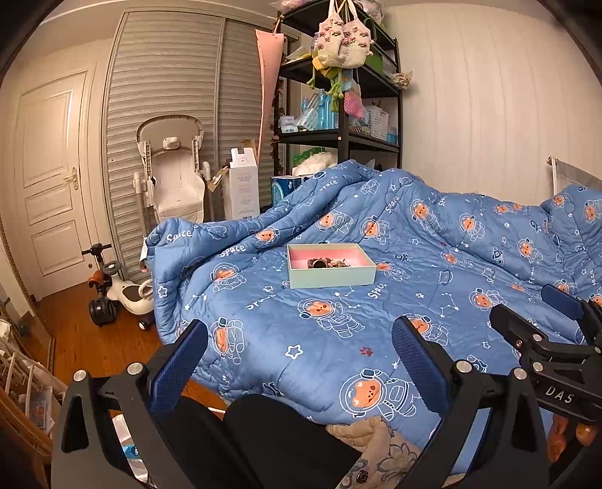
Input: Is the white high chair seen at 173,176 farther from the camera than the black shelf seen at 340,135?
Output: yep
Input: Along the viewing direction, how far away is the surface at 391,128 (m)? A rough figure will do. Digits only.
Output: 1.4
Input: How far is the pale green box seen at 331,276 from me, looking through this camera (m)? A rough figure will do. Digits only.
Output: 0.5
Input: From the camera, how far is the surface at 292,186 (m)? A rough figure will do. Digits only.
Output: 0.9
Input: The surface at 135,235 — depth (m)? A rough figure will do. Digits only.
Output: 1.3
